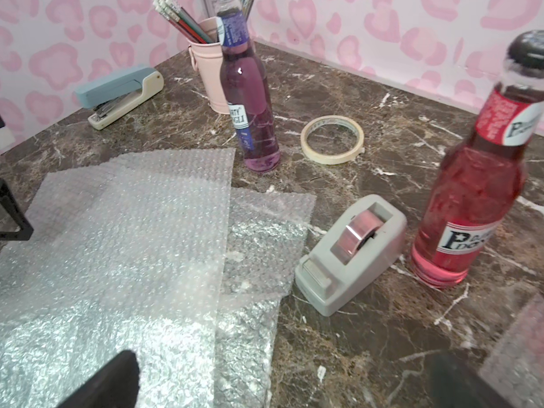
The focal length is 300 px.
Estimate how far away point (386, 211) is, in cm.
29.8
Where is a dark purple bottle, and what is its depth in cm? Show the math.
Location: (242, 75)
Edge pixels: (221, 81), (265, 68)
Span in the image = √((265 − 221)² + (81 − 68)²) = 46 px
True span ≈ 5.0 cm
Depth = focal length × true span / span in the image = 300 × 5.0 / 46 = 32.6 cm
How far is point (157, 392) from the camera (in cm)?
26.8
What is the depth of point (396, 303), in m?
0.290
